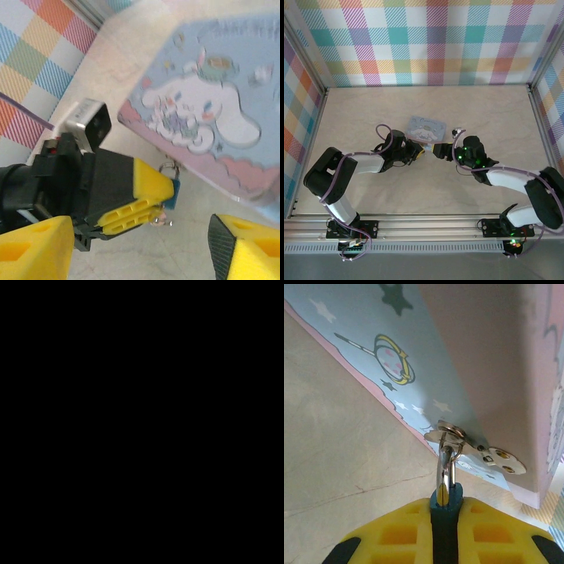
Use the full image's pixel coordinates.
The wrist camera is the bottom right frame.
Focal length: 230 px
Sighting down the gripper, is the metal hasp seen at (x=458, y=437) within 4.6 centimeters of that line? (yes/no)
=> Yes
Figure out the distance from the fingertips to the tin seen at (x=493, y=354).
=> It measures 72 millimeters.
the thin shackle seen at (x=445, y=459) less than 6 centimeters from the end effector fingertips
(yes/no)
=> Yes
